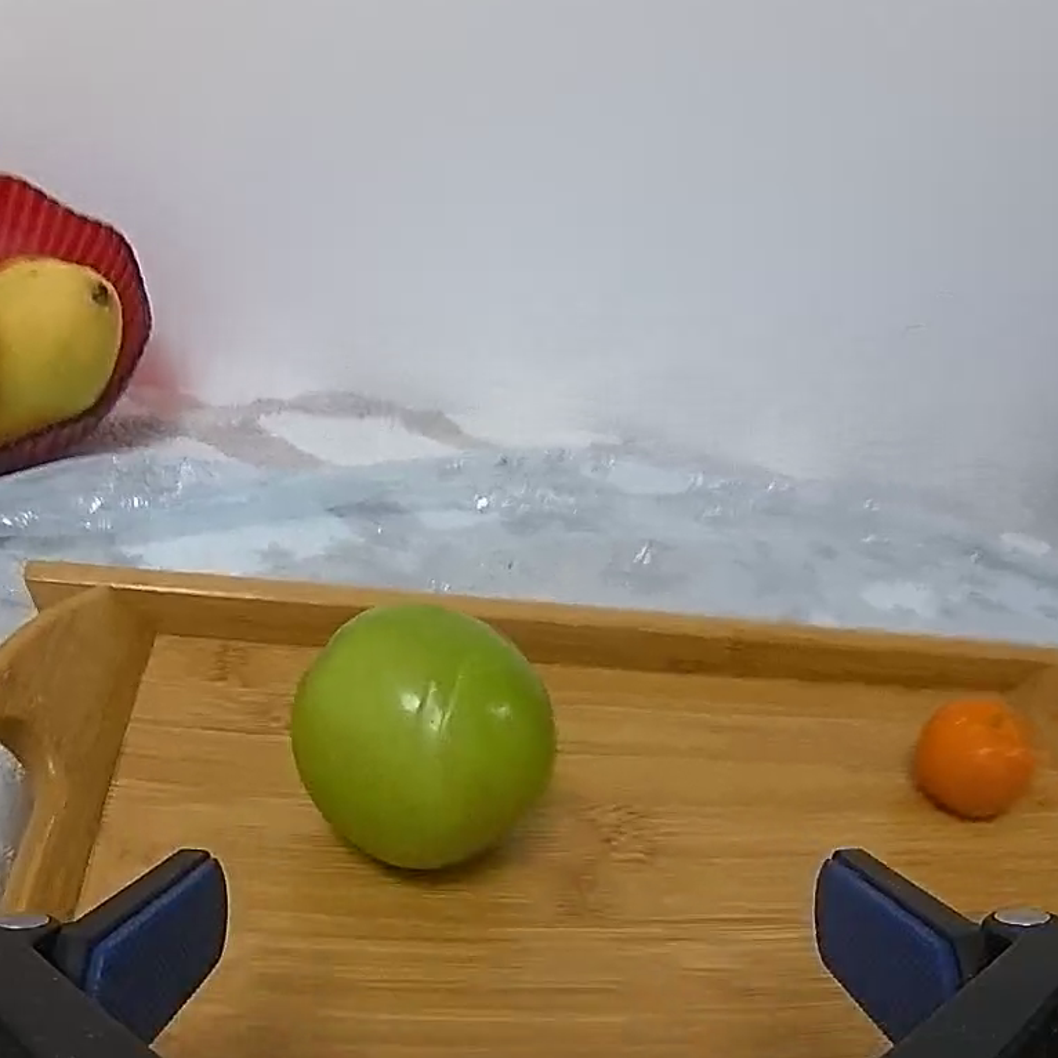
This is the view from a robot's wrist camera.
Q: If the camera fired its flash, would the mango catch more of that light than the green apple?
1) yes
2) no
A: 2)
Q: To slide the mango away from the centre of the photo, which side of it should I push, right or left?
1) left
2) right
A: 2)
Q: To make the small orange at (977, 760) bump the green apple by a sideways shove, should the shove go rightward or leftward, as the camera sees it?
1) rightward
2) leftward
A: 2)
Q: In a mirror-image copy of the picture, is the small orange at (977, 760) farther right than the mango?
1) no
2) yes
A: 1)
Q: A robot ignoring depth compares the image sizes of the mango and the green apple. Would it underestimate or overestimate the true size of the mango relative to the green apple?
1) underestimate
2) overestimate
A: 1)
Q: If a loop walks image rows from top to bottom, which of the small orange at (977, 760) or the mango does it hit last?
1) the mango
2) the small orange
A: 2)
